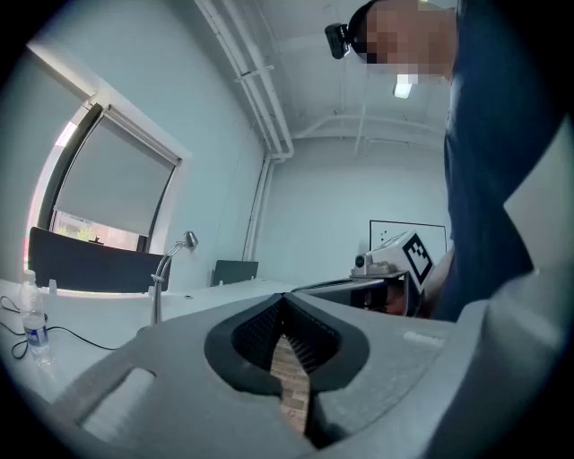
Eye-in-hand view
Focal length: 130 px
At what distance from the camera does the surface at column 341, row 237 appear? Give it in m. Number only. 1.9
Please tell me whether the surface at column 213, row 165 or the surface at column 379, row 141 is farther from the camera. surface at column 379, row 141
i need the depth for the surface at column 259, row 217
Give it in m. Number only. 2.0
How much distance separates the camera from the surface at column 315, row 220? Give it in m. Number only. 2.0
So which is further, the surface at column 265, row 104 or the surface at column 367, row 295? surface at column 265, row 104
